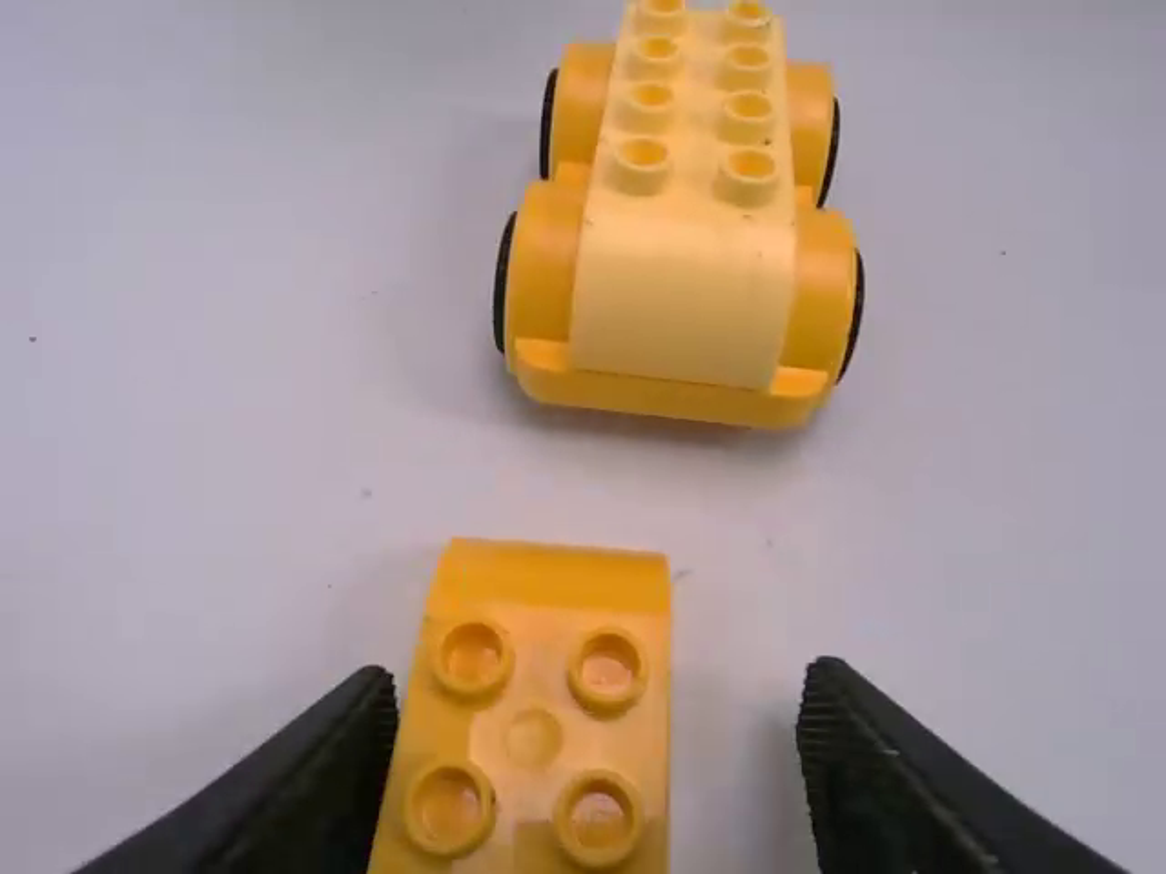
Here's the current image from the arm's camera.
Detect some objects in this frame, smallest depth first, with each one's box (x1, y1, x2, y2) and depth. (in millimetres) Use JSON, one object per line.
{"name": "yellow toy block", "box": [368, 539, 670, 874], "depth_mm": 80}
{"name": "yellow toy block", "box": [496, 0, 864, 428], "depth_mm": 104}

